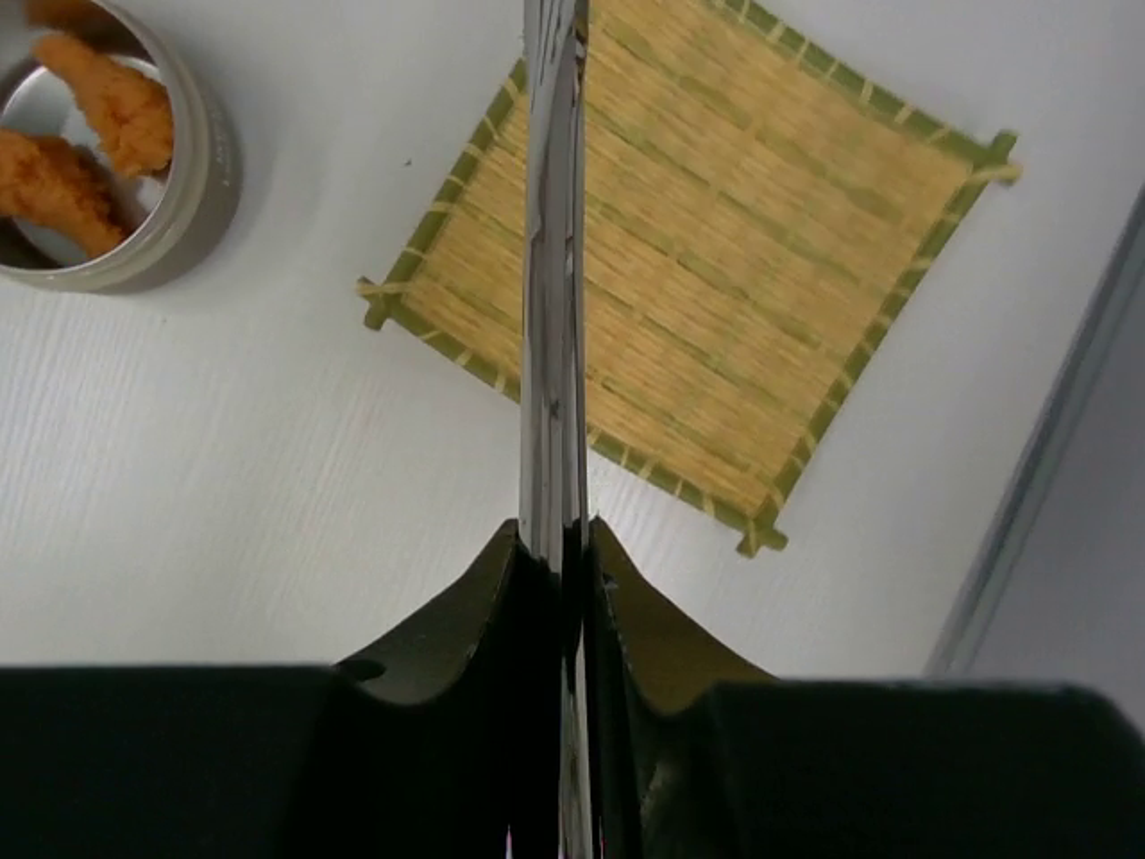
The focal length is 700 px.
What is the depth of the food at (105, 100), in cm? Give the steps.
True size ≈ 2.9 cm
Endpoints: (85, 115), (142, 75)
Size in pixels = √((142 - 85)² + (115 - 75)²) = 70 px
Depth = focal length · true size / size in pixels = 700 · 2.9 / 70 = 29.0 cm
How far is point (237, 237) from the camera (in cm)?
32.1
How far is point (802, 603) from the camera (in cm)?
35.0
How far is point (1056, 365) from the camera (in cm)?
34.8
